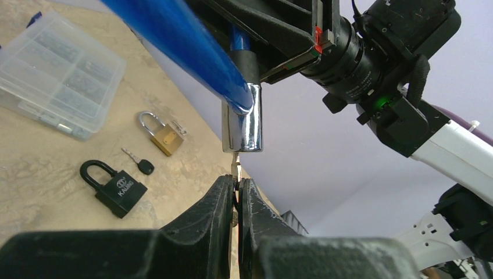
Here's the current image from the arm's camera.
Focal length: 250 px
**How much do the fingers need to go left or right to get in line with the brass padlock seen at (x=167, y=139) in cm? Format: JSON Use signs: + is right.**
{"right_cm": -15.8}

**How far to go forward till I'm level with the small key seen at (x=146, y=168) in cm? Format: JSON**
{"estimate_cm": 17.0}

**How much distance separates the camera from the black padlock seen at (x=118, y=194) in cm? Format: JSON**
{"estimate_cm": 33.5}

